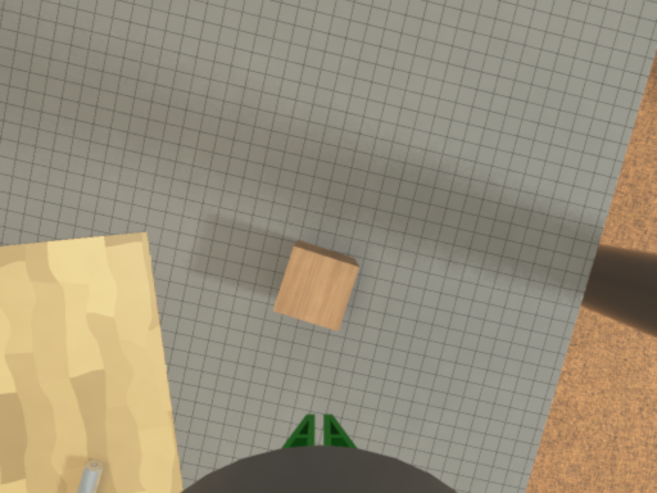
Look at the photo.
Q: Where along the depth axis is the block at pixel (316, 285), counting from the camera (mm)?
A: 319 mm.
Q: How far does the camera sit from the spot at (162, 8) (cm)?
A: 34.3 cm.
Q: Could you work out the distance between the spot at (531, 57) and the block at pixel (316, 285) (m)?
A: 0.235 m.
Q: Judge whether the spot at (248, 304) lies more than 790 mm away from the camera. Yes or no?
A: No.
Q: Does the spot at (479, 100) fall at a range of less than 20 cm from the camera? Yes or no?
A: No.
